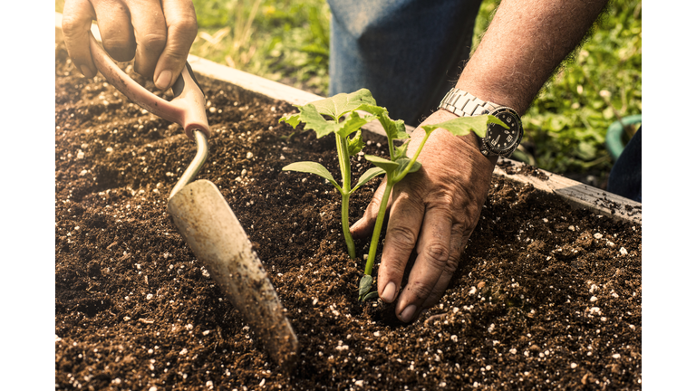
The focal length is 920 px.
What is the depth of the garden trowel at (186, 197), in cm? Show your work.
Endpoints: (90, 36), (287, 363)
Physical size ~ 30.4 cm
Size in pixels = sqrt((287 - 90)**2 + (363 - 36)**2) = 382 px
Distance = focal length * physical size / size in pixels = 920 * 30.4 / 382 = 73.2 cm
